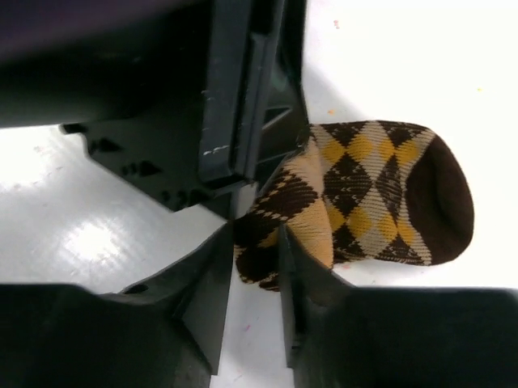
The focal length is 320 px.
The depth at the patterned sock at (375, 189) is 6.7 in.
Taken left-right from the claw, the patterned sock at (375, 189) is located 2.5 in right.
